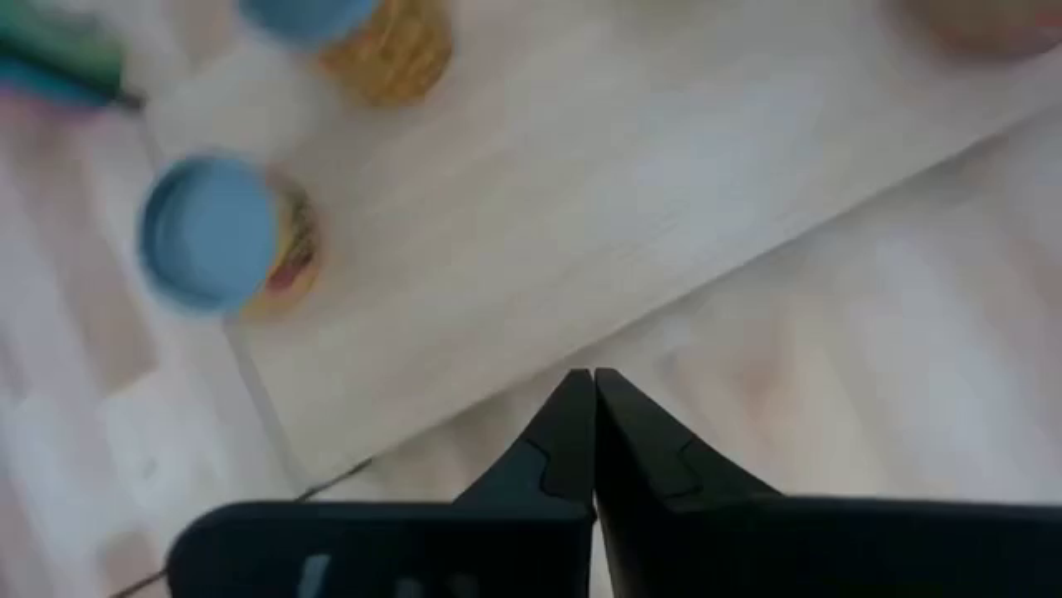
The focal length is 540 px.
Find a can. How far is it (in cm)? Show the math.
Pixel: (229, 230)
Edge pixels: (223, 312), (238, 158)
Size in the image = √((238 - 223)² + (312 - 158)²) = 155 px
Physical size ≈ 6.0 cm
Distance from the camera = focal length · physical size / size in the image = 540 · 6.0 / 155 = 20.9 cm
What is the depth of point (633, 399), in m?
0.09
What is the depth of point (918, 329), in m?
0.23
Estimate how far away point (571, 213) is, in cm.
21.7
